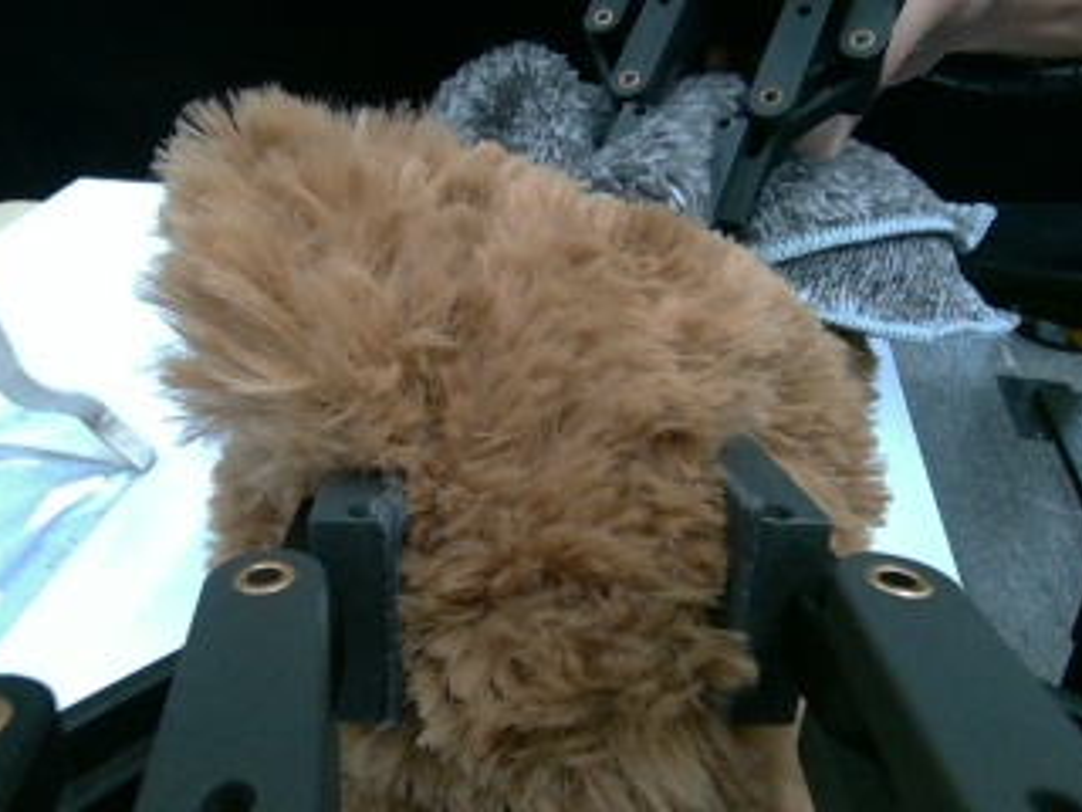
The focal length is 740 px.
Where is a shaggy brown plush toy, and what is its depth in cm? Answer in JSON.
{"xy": [468, 329], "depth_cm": 9.2}
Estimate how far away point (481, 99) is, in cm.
19.5
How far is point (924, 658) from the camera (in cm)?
6.0
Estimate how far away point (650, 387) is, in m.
0.09
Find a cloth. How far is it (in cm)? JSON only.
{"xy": [857, 228], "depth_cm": 18.0}
